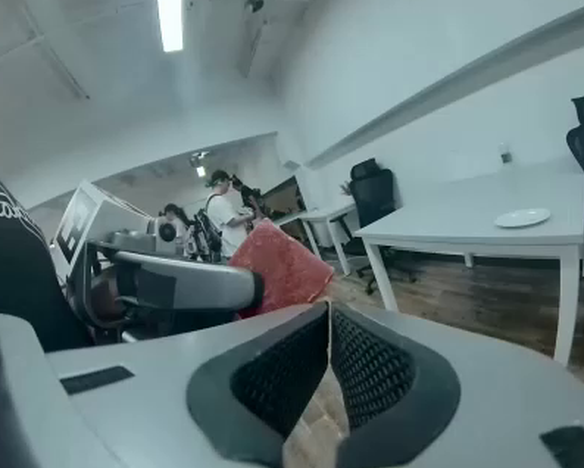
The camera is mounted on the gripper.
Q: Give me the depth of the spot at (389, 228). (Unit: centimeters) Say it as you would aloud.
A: One hundred two centimetres.
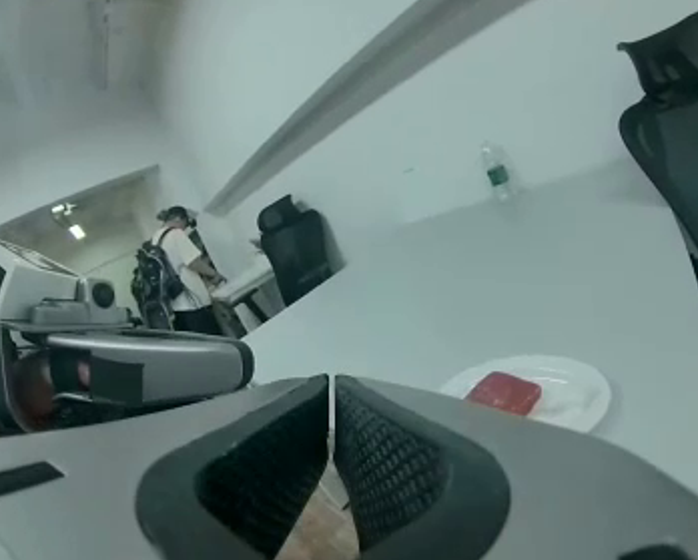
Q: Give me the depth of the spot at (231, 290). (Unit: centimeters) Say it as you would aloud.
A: One hundred ninety-nine centimetres.
